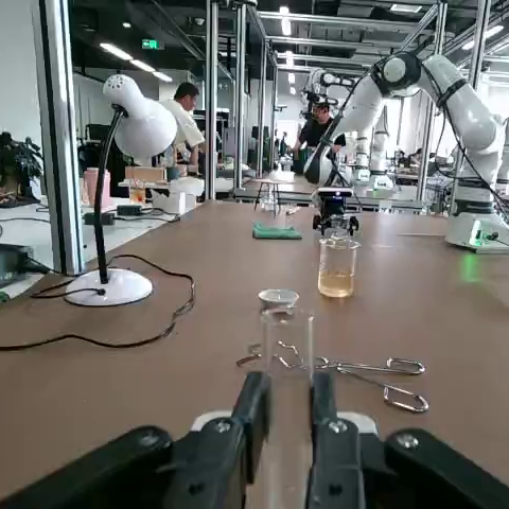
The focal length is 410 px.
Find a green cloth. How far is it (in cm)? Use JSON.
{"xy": [261, 232], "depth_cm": 125.3}
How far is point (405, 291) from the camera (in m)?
0.83
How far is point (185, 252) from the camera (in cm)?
101.8
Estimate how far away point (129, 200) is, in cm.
181.4
